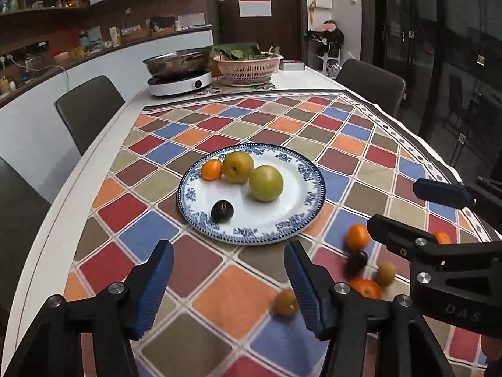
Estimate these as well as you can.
Input: If the arm slides the kiwi at column 385, row 274 to the right in the image, does that move it away from or toward the yellow pear at column 238, row 166? Format: JSON
Output: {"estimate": "away from"}
Input: After a horizontal mirror of the image, is the kiwi at column 385, row 274 found to the left or right of the small orange at column 211, row 169? Format: JSON
Output: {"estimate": "left"}
